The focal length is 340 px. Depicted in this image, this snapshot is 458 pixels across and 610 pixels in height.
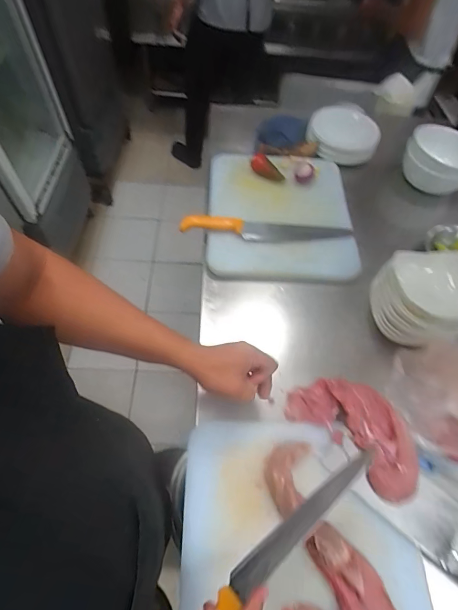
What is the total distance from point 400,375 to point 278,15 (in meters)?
1.981

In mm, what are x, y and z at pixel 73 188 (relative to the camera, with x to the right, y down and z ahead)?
(-708, -530, 1538)

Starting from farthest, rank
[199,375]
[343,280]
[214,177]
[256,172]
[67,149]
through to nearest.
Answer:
[67,149]
[214,177]
[256,172]
[343,280]
[199,375]

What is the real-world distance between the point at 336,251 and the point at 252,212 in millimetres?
382

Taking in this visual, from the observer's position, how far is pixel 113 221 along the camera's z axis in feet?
6.157

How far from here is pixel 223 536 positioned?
1.560 ft

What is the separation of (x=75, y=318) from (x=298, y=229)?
0.537 metres

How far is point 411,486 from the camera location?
19.89 inches

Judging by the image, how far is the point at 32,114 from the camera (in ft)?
4.497

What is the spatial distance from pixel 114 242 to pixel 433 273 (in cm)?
166.2

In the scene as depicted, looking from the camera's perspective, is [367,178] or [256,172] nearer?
[256,172]

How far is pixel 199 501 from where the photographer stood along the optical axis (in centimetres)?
49.6

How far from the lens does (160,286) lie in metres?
1.852

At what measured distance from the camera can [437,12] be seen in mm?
1136

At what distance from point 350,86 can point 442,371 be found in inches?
47.34

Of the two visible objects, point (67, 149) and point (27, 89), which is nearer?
point (27, 89)

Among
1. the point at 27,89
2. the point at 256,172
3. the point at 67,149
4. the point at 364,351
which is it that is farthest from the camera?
the point at 67,149

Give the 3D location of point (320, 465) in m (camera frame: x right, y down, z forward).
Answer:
(0.142, 0.249, 0.523)

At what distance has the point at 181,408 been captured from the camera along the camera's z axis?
1.494 metres

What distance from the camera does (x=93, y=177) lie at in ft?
5.735

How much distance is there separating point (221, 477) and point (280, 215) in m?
0.762

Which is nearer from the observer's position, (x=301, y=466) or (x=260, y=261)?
(x=301, y=466)

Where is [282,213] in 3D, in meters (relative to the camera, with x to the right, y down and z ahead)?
(0.161, -0.276, 1.013)
